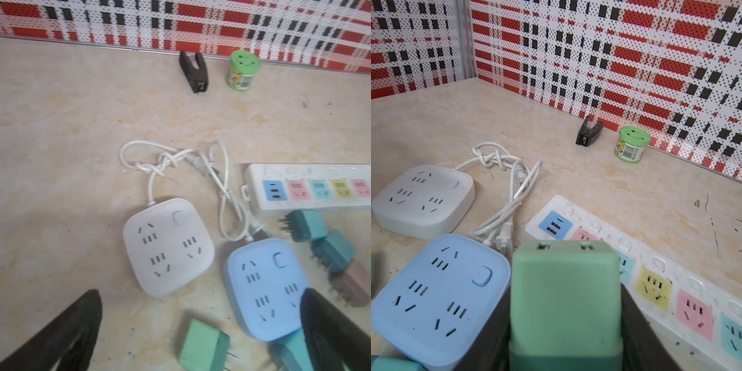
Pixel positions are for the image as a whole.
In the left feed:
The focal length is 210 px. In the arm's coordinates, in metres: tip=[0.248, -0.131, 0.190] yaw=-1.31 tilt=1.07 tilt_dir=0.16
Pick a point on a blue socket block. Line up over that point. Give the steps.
Blue socket block: at (261, 286)
Where the gripper would land: (169, 321)
Error right in the picture: about 0.105 m
Error up in the picture: about 0.032 m
Picture right, in the arm's axes = (cos(yaw), sin(yaw)) = (cos(-1.31), sin(-1.31)) = (0.258, -0.966)
Picture up, in the arm's axes = (-sin(yaw), cos(yaw)) = (0.966, 0.258)
Move = error right * picture right + error up * picture up = 0.105 * (0.258, -0.966) + 0.032 * (0.966, 0.258) = (0.058, -0.093) m
New position = tip + move = (0.248, -0.131) + (0.058, -0.093) = (0.306, -0.224) m
Distance to move = sqrt(0.058^2 + (-0.093)^2) = 0.110 m
Lined up before moving (within 0.02 m)? 0.110 >= 0.02, so no
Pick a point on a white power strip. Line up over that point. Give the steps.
White power strip: at (326, 187)
Where the gripper would land: (169, 321)
Error right in the picture: about 0.243 m
Error up in the picture: about 0.173 m
Picture right, in the arm's axes = (cos(yaw), sin(yaw)) = (cos(-1.31), sin(-1.31)) = (0.258, -0.966)
Picture up, in the arm's axes = (-sin(yaw), cos(yaw)) = (0.966, 0.258)
Move = error right * picture right + error up * picture up = 0.243 * (0.258, -0.966) + 0.173 * (0.966, 0.258) = (0.230, -0.190) m
New position = tip + move = (0.248, -0.131) + (0.230, -0.190) = (0.478, -0.321) m
Distance to move = sqrt(0.230^2 + (-0.190)^2) = 0.298 m
Lined up before moving (within 0.02 m)? 0.298 >= 0.02, so no
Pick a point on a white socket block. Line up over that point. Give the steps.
White socket block: at (167, 246)
Where the gripper would land: (169, 321)
Error right in the picture: about -0.010 m
Error up in the picture: about 0.071 m
Picture right, in the arm's axes = (cos(yaw), sin(yaw)) = (cos(-1.31), sin(-1.31)) = (0.258, -0.966)
Picture up, in the arm's axes = (-sin(yaw), cos(yaw)) = (0.966, 0.258)
Move = error right * picture right + error up * picture up = -0.010 * (0.258, -0.966) + 0.071 * (0.966, 0.258) = (0.066, 0.028) m
New position = tip + move = (0.248, -0.131) + (0.066, 0.028) = (0.314, -0.103) m
Distance to move = sqrt(0.066^2 + 0.028^2) = 0.072 m
Lined up before moving (within 0.02 m)? 0.072 >= 0.02, so no
